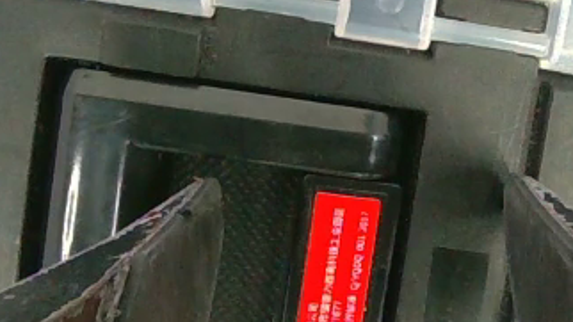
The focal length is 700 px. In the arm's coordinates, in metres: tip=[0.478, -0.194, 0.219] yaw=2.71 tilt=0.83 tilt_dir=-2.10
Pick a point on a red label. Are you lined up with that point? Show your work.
Red label: pixel (344, 221)
Where the gripper would land if lowered straight down: (362, 198)
Gap right in the image ≈ -0.005 m
Gap up in the image ≈ -0.004 m
Image right, in the arm's axes = (cos(yaw), sin(yaw)) = (cos(2.71), sin(2.71)) = (-0.908, 0.418)
Image up, in the arm's axes = (-sin(yaw), cos(yaw)) = (-0.418, -0.908)
Move = gap right × image right + gap up × image up = -0.005 × (-0.908, 0.418) + (-0.004) × (-0.418, -0.908) = (0.006, 0.002) m
Goal = tip + move = (0.478, -0.194) + (0.006, 0.002) = (0.484, -0.192) m
Distance to move = √(0.006² + 0.002²) = 0.006 m
Lined up (within 0.02 m)? 0.006 < 0.02, so yes
